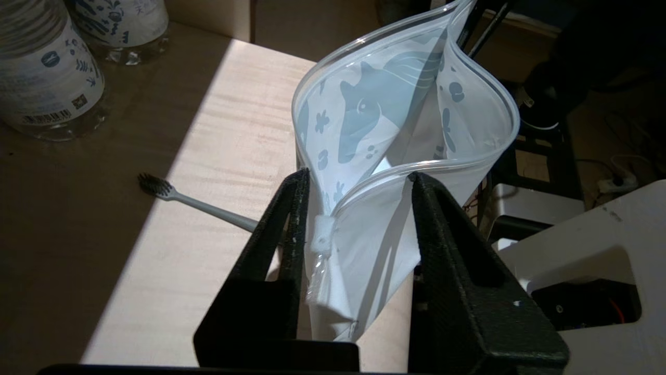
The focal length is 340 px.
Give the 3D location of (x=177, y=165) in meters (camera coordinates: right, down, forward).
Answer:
(-0.123, -0.020, 0.263)

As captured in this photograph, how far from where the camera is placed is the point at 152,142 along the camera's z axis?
26.7 cm

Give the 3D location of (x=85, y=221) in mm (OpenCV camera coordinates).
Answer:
(-172, 21, 231)

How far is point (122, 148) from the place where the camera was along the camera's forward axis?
260 millimetres

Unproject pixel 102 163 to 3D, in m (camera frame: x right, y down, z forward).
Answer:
(-0.174, -0.020, 0.251)

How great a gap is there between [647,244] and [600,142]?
5.165ft

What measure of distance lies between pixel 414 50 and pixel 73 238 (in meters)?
0.245

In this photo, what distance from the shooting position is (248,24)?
1.040 feet

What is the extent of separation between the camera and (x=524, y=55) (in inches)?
53.27

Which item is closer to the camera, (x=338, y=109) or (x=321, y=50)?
(x=338, y=109)

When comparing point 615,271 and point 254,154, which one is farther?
point 615,271

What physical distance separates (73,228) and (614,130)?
1.996 m

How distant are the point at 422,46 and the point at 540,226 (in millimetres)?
409

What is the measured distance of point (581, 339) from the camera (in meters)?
0.300

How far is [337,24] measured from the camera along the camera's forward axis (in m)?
1.500

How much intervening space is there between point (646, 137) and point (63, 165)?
2118mm

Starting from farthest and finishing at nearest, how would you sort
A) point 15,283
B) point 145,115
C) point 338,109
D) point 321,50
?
1. point 321,50
2. point 145,115
3. point 15,283
4. point 338,109

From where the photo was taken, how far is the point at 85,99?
233 mm

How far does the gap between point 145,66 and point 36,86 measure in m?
0.106

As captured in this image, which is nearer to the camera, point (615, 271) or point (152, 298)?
point (152, 298)

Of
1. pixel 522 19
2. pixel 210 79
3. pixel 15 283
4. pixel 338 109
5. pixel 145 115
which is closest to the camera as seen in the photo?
pixel 338 109

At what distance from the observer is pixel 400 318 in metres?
0.252

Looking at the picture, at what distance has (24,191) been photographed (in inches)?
9.12
